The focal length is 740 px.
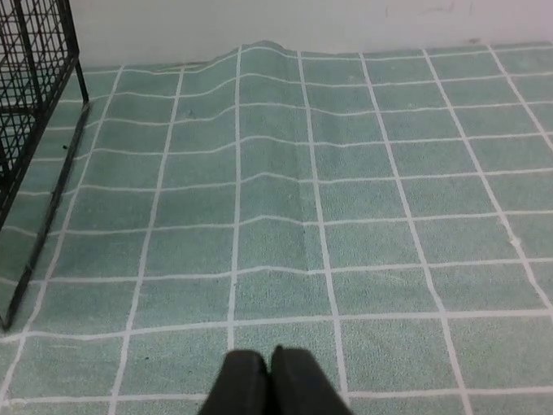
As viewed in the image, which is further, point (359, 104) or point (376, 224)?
point (359, 104)

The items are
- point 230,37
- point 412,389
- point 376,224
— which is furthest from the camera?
point 230,37

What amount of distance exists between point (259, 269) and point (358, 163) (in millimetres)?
117

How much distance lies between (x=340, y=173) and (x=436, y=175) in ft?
0.186

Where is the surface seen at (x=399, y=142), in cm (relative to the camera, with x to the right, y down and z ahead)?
(7.9, -4.1, 47.7)

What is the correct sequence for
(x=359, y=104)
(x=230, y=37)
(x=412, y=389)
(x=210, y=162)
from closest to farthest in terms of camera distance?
(x=412, y=389) < (x=210, y=162) < (x=359, y=104) < (x=230, y=37)

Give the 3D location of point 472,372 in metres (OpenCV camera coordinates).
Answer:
(0.083, 0.070, 0.318)

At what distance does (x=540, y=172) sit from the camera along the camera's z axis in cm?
44.3

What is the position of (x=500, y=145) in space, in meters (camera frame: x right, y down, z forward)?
(0.140, -0.039, 0.470)

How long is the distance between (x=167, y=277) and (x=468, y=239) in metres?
0.158

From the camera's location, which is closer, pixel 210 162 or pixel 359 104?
pixel 210 162

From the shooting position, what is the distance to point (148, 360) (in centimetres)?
32.8

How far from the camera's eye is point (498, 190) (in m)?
0.428

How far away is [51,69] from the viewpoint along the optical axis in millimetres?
482

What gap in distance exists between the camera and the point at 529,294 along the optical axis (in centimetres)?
35.6

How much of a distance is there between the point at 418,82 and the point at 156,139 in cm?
19.8

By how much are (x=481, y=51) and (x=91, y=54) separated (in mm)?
307

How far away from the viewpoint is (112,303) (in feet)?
1.180

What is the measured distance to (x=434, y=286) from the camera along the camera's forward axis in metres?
0.363

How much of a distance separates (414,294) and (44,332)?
17.7cm

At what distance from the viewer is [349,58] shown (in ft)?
1.908

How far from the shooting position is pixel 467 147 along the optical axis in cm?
46.9

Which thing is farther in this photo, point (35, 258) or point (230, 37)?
point (230, 37)
